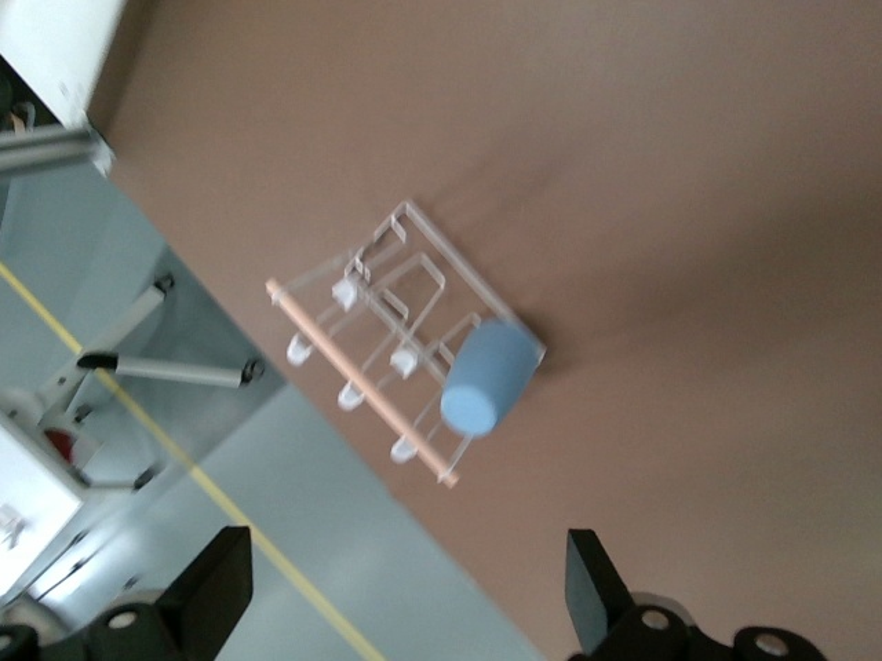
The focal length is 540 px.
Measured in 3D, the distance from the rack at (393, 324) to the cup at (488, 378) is 191 mm.
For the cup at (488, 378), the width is 71 mm.
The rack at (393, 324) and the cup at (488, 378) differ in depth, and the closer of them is the cup.
